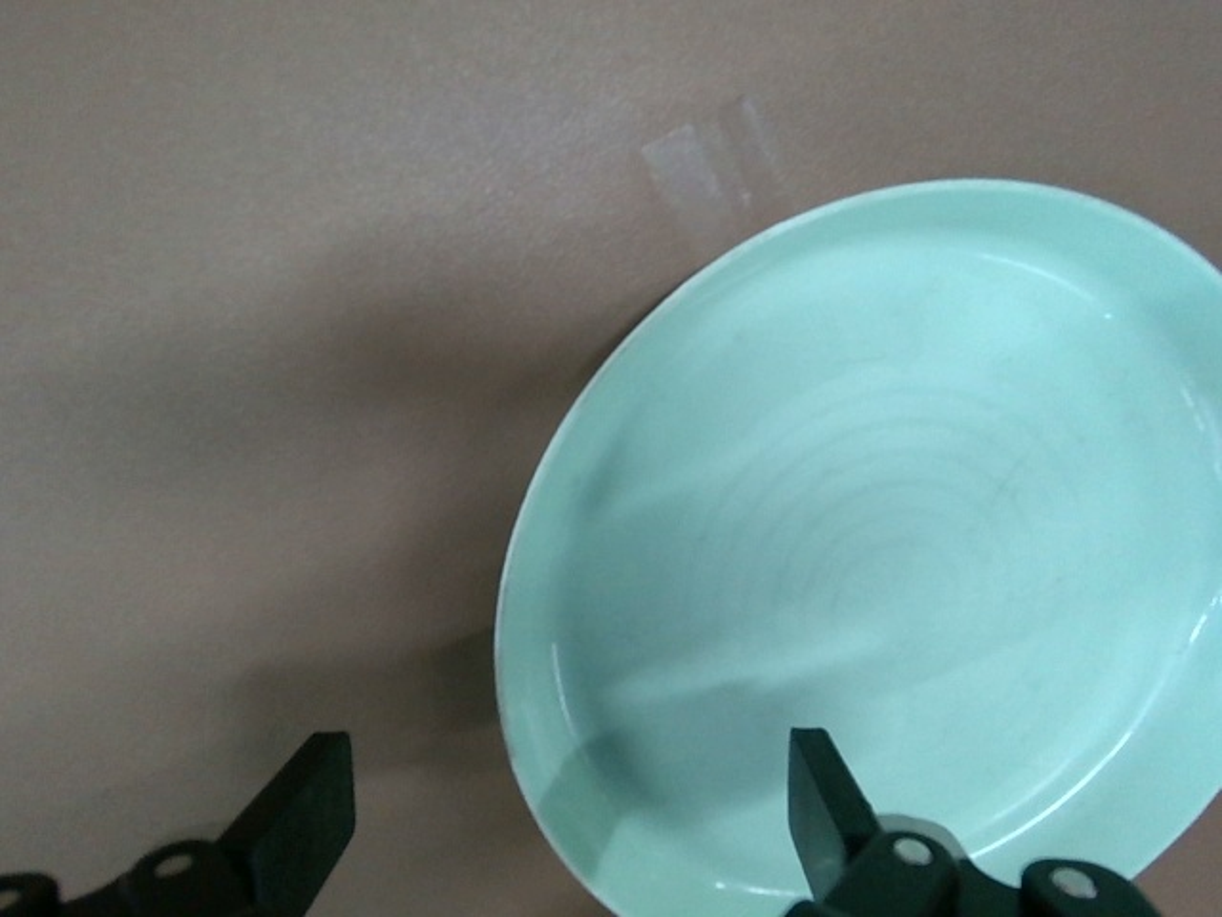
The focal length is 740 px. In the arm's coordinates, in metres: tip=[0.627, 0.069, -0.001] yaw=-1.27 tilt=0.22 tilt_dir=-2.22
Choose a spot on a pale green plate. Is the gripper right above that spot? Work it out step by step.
Pale green plate: pixel (884, 491)
Where the gripper would land: (570, 746)
Error right in the picture ≈ 0.073 m
Error up in the picture ≈ 0.053 m
Picture right, in the arm's axes = (cos(yaw), sin(yaw)) = (cos(-1.27), sin(-1.27)) = (0.296, -0.955)
Picture up, in the arm's axes = (-sin(yaw), cos(yaw)) = (0.955, 0.296)
Move = error right × picture right + error up × picture up = 0.073 × (0.296, -0.955) + 0.053 × (0.955, 0.296) = (0.072, -0.054) m
Goal = tip + move = (0.627, 0.069) + (0.072, -0.054) = (0.699, 0.015) m
Distance to move = √(0.072² + (-0.054)²) = 0.090 m
Lined up (within 0.02 m)? 0.090 ≥ 0.02, so no
